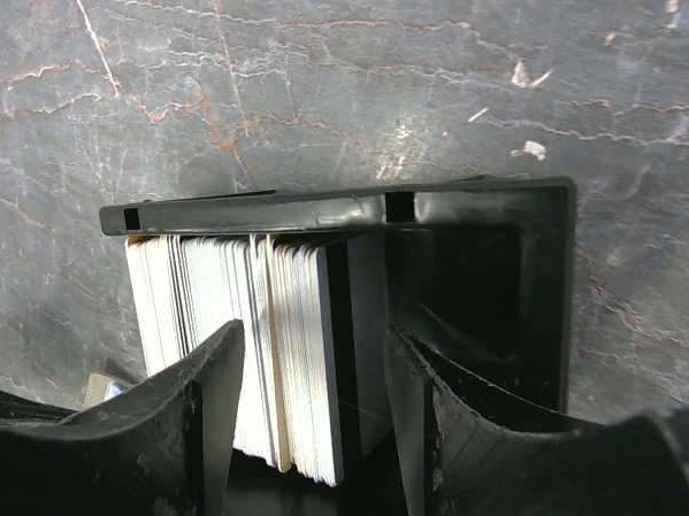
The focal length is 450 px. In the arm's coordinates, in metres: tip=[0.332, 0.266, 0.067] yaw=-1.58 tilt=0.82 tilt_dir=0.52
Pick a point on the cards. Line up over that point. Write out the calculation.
Cards: at (288, 299)
Going straight down, the gripper lands at: (312, 330)
Gap right in the image ≈ -0.009 m
Gap up in the image ≈ 0.010 m
Image right, in the arm's axes = (cos(yaw), sin(yaw)) = (cos(-1.58), sin(-1.58)) = (-0.009, -1.000)
Image up, in the arm's axes = (-sin(yaw), cos(yaw)) = (1.000, -0.009)
Move = gap right × image right + gap up × image up = -0.009 × (-0.009, -1.000) + 0.010 × (1.000, -0.009) = (0.010, 0.009) m
New position = tip + move = (0.332, 0.266) + (0.010, 0.009) = (0.342, 0.275) m
Distance to move = √(0.010² + 0.009²) = 0.013 m
Lined up already (within 0.02 m)? 0.013 < 0.02, so yes
